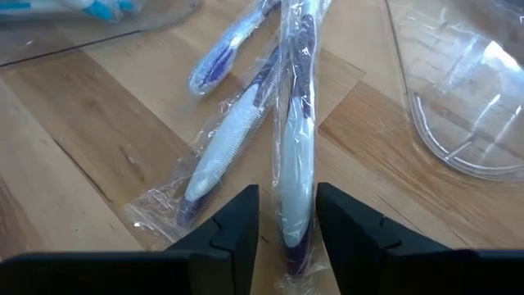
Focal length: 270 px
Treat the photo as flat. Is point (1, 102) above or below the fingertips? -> above
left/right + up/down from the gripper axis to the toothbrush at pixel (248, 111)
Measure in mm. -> 19 mm to the left, 30 mm up
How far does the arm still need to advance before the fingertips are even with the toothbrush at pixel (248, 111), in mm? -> 16 mm
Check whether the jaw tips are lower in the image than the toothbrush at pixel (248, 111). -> yes
